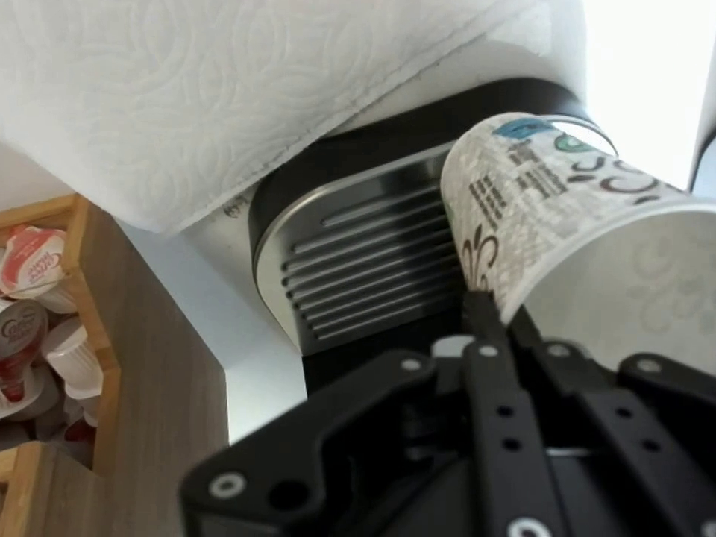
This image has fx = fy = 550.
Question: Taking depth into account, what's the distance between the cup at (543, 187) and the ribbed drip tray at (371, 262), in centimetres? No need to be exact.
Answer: 14

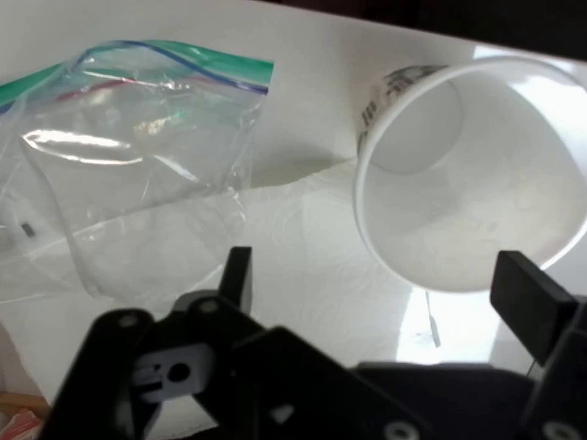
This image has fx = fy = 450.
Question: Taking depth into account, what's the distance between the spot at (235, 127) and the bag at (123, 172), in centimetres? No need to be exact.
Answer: 7

